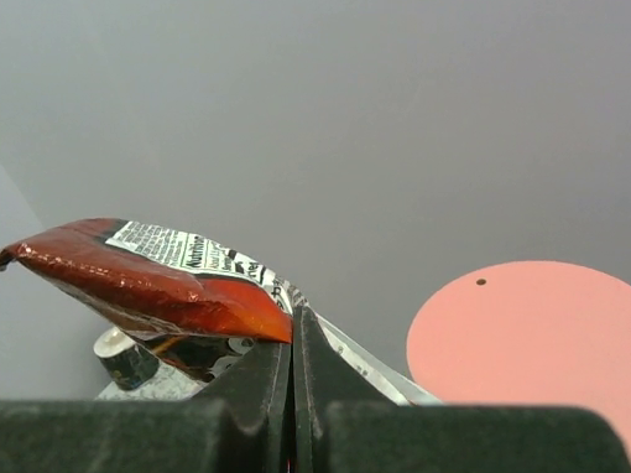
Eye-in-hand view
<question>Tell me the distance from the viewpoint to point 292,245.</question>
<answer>The z-distance from the camera to point 292,245 is 659 millimetres.</answer>
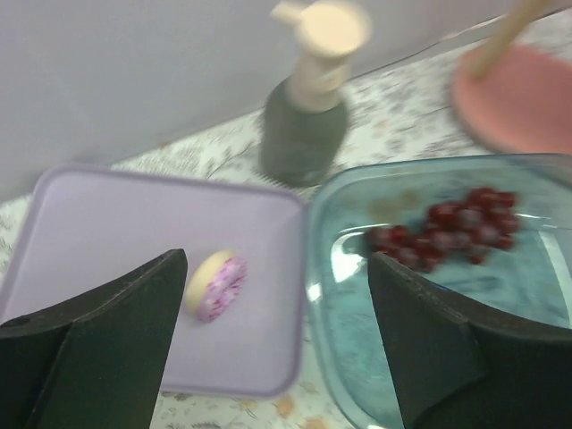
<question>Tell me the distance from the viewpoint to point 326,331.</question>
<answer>The z-distance from the camera to point 326,331 is 296 millimetres.</answer>
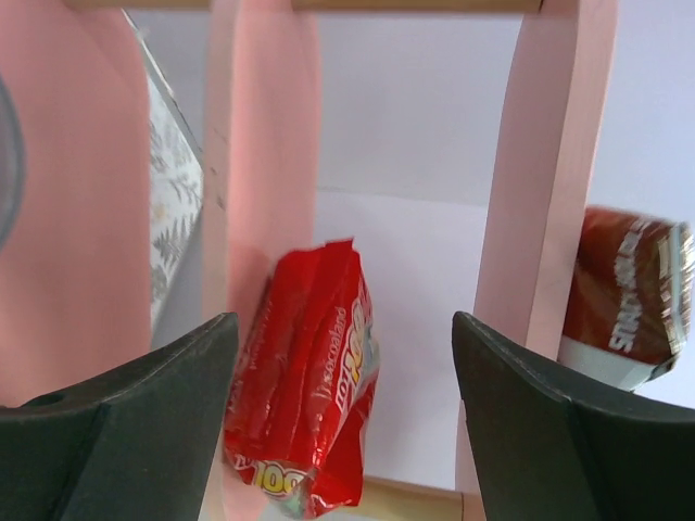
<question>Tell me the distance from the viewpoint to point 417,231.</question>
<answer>The z-distance from the camera to point 417,231 is 587 millimetres.</answer>
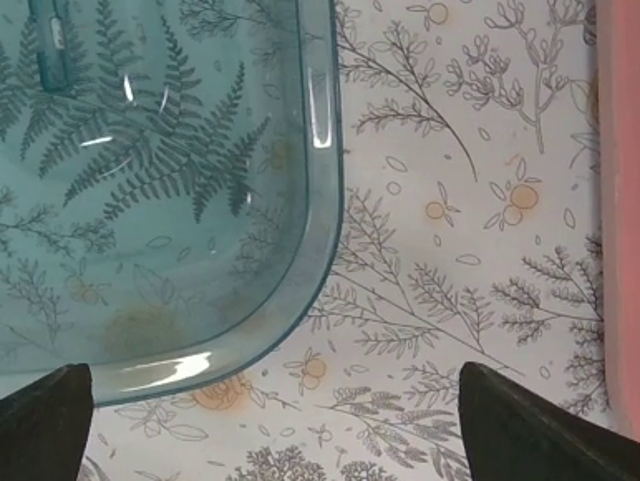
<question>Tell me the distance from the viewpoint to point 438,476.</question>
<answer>The z-distance from the camera to point 438,476 is 333 millimetres.</answer>
